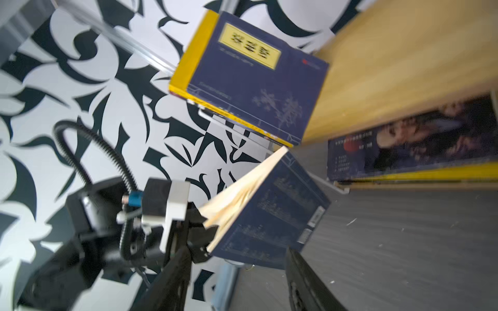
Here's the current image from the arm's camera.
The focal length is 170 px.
**Question:** Give the vector from the gripper fingertips to the yellow label in centimeters, in the camera frame with x forward, y left, z up.
**Answer:** (16.4, 0.8, 21.5)

